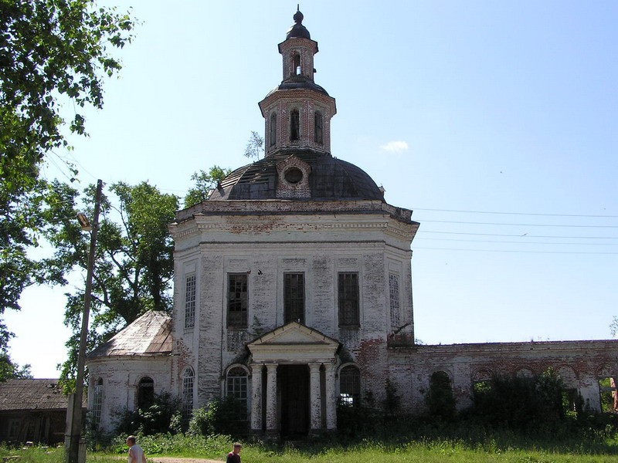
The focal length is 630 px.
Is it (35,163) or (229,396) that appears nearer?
(35,163)

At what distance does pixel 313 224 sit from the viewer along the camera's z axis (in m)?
23.3

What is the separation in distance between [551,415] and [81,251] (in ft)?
76.1

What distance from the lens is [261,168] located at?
2484 centimetres

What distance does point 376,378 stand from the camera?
72.2 ft

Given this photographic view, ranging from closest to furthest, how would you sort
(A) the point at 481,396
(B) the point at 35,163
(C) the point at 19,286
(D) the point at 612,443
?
(B) the point at 35,163 < (D) the point at 612,443 < (A) the point at 481,396 < (C) the point at 19,286

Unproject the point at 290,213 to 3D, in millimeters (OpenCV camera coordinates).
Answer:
(-699, -671, 23250)

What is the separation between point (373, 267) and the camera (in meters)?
23.0

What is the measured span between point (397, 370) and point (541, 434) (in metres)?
5.27

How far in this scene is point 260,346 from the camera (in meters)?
20.4

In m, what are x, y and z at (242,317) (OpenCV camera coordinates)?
(-2.38, 3.11, 22.70)

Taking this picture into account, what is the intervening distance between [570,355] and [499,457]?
7.57 m

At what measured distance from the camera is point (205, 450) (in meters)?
18.5

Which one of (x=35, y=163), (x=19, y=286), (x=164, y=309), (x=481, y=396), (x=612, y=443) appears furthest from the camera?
(x=164, y=309)

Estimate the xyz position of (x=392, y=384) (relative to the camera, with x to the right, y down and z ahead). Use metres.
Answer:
(2.90, 5.36, 22.00)

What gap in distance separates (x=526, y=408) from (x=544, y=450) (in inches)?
151

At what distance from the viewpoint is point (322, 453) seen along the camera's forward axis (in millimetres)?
17422

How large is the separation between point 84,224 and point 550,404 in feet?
50.5

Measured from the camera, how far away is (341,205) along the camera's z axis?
2334cm

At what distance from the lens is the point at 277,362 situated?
2052 centimetres

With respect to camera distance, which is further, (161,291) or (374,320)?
(161,291)

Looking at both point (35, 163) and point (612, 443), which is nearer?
point (35, 163)

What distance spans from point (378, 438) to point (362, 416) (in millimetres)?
1963
